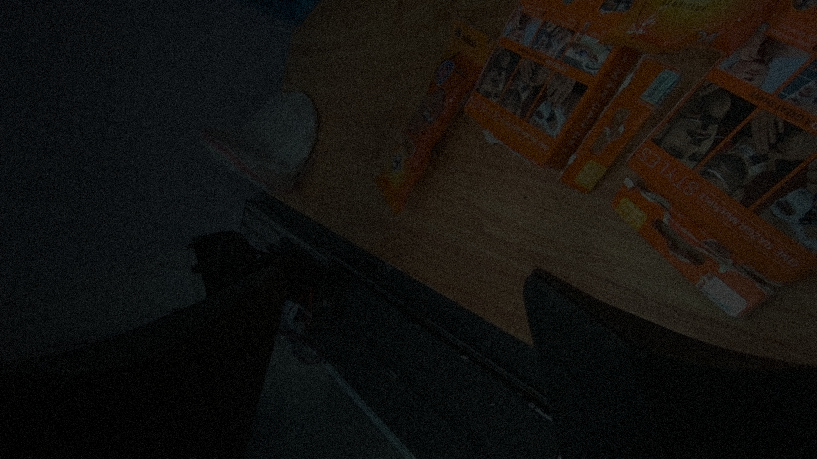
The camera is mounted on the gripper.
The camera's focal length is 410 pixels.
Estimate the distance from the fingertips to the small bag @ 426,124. 266 mm
